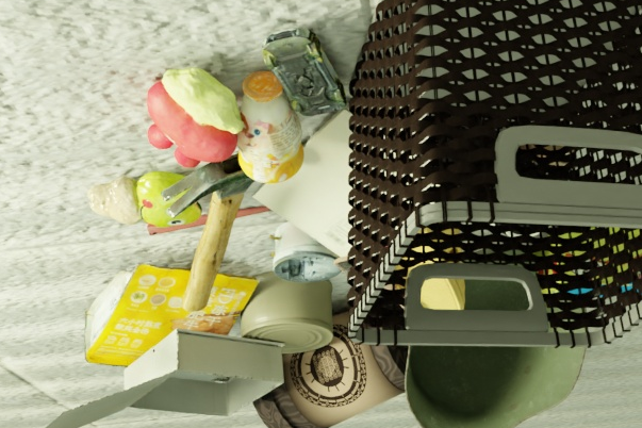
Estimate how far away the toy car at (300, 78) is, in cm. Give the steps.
Edges: (281, 32), (327, 115)
Actual size ≈ 8.2 cm
Apparent size = sqrt((327 - 281)^2 + (115 - 32)^2) = 95 px
Focal length ≈ 980 px
Distance from the camera = focal length * actual size / apparent size = 980 * 8.2 / 95 = 84.6 cm
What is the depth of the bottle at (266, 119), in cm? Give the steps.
Edges: (264, 70), (272, 183)
Actual size ≈ 10.5 cm
Apparent size = sqrt((272 - 264)^2 + (183 - 70)^2) = 113 px
Distance from the camera = focal length * actual size / apparent size = 980 * 10.5 / 113 = 91.1 cm
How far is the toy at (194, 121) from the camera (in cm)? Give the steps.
Edges: (149, 114), (240, 115)
Actual size ≈ 8.2 cm
Apparent size = sqrt((240 - 149)^2 + (115 - 114)^2) = 91 px
Distance from the camera = focal length * actual size / apparent size = 980 * 8.2 / 91 = 88.3 cm
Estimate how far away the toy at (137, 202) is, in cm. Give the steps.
Edges: (87, 194), (201, 214)
Actual size ≈ 12.2 cm
Apparent size = sqrt((201 - 87)^2 + (214 - 194)^2) = 116 px
Distance from the camera = focal length * actual size / apparent size = 980 * 12.2 / 116 = 103.1 cm
